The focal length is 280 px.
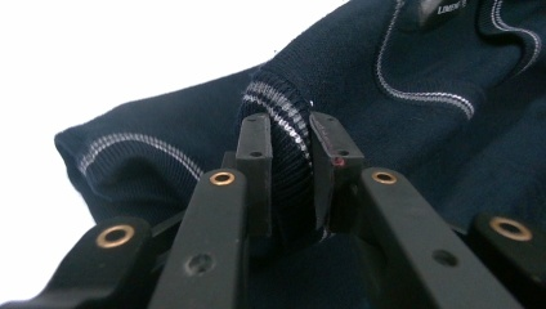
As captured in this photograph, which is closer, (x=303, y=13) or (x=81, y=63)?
(x=81, y=63)

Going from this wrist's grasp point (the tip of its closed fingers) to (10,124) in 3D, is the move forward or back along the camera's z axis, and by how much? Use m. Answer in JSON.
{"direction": "forward", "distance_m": 0.082}

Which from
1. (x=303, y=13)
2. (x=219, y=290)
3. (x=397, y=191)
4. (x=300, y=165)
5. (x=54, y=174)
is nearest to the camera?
(x=219, y=290)

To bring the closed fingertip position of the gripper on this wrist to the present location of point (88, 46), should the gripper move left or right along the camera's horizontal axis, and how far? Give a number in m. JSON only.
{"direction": "left", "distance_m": 0.168}

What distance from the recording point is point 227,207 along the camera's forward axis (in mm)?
67

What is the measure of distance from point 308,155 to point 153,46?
0.710 feet

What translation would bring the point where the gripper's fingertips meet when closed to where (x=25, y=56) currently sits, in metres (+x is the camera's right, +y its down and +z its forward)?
(-0.208, -0.076, 0.119)

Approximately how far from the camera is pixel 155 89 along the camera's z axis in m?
0.226

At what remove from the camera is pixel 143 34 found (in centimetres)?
26.6

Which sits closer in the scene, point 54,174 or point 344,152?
point 344,152

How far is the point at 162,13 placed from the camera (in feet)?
0.949

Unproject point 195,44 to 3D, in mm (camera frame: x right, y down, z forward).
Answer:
(-75, -106, 267)

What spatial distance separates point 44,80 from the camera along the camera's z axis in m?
0.216

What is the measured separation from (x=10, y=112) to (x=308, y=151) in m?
0.217

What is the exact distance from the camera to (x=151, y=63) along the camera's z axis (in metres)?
0.243

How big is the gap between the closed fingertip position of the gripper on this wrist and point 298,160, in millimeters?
9

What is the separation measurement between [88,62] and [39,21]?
0.078 meters

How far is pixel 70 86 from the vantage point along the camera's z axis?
21.5cm

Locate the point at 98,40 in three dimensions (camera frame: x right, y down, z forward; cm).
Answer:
(-15.8, -10.4, 25.1)

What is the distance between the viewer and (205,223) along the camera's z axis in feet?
0.203

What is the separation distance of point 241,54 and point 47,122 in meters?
0.165

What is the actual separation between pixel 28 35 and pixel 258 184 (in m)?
0.284

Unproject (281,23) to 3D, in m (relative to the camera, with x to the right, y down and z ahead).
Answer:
(0.009, -0.144, 0.307)

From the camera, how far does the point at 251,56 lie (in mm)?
270

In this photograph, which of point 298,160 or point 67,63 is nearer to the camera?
point 298,160

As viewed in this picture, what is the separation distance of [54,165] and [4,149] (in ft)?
0.112

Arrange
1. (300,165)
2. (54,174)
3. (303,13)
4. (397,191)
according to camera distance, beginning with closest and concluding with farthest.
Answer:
(397,191)
(300,165)
(54,174)
(303,13)
